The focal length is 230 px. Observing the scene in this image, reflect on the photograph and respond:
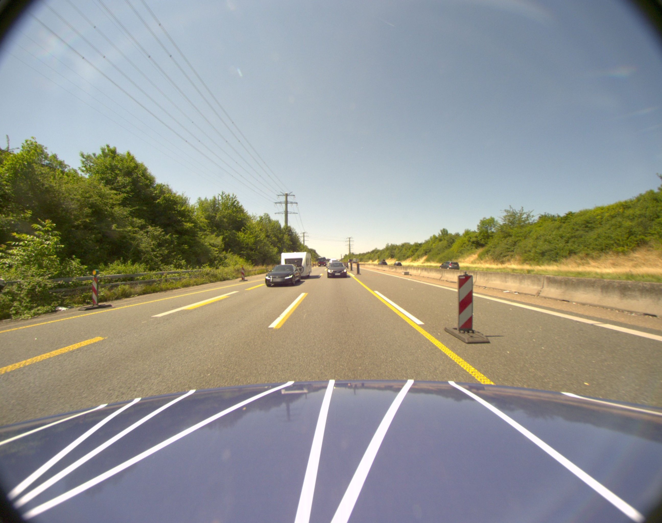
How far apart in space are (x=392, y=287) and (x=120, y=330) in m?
11.6

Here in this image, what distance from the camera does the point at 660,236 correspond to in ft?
74.2

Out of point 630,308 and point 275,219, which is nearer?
point 630,308

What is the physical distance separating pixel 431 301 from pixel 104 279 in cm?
1526

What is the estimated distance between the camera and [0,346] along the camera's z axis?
5.27 metres

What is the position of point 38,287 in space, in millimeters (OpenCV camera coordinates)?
(-10828, 862, 8573)

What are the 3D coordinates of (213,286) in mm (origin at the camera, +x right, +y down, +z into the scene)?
(-8877, 1687, 17386)

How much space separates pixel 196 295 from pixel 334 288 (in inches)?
300

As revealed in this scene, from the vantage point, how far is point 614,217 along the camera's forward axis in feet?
87.2

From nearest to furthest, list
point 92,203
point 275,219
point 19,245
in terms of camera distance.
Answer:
point 19,245, point 92,203, point 275,219

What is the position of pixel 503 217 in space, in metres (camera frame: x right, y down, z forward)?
(32.16, -8.82, 43.73)

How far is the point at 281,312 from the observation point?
302 inches

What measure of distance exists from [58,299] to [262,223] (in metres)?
48.5

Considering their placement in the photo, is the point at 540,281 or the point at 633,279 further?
the point at 633,279

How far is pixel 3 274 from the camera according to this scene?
9188 mm

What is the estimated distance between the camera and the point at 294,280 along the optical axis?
15401 millimetres

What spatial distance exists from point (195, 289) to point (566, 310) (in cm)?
1851

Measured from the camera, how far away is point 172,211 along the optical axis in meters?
24.1

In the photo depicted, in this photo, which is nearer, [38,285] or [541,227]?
[38,285]

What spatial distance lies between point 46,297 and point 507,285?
1853 cm

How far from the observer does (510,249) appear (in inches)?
1552

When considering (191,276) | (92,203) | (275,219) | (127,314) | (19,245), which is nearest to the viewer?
(127,314)

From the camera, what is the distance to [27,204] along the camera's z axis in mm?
12037
